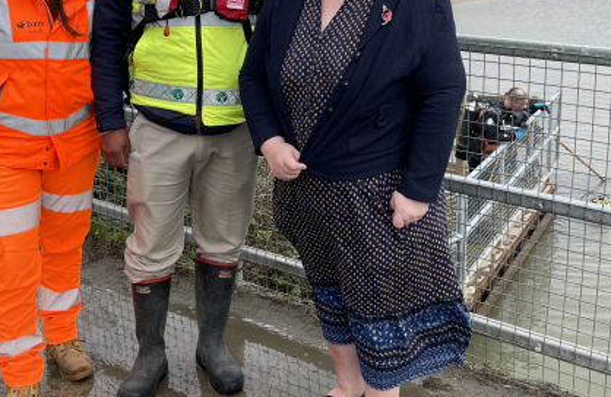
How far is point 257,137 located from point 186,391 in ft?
3.65

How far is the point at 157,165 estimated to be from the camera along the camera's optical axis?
9.71ft

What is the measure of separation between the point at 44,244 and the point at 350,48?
1.47 m

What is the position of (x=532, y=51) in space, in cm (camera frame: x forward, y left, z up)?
(293, -77, 50)

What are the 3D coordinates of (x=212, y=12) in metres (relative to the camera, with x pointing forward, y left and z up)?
(2.82, 0.30, 0.61)

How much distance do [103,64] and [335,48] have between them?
34.6 inches

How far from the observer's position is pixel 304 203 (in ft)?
8.74

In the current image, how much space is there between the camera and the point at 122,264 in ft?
14.4

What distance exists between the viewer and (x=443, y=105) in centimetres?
243

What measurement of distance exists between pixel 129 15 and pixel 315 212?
3.10ft

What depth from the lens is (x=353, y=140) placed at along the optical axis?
249cm

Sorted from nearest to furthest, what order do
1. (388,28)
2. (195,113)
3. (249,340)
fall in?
(388,28) → (195,113) → (249,340)

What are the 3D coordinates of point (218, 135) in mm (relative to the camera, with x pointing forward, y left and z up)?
(2955, 292, 215)

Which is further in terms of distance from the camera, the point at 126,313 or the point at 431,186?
the point at 126,313

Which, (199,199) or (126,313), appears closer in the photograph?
(199,199)

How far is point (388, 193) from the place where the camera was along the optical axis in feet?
8.38

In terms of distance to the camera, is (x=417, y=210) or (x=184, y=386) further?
(x=184, y=386)

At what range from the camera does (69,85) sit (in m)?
2.95

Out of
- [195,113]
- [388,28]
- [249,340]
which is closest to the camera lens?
[388,28]

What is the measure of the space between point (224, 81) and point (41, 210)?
2.83ft

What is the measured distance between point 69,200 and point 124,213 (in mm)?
1220

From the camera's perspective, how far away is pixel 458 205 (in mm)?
4372

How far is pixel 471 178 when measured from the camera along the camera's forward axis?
3279mm
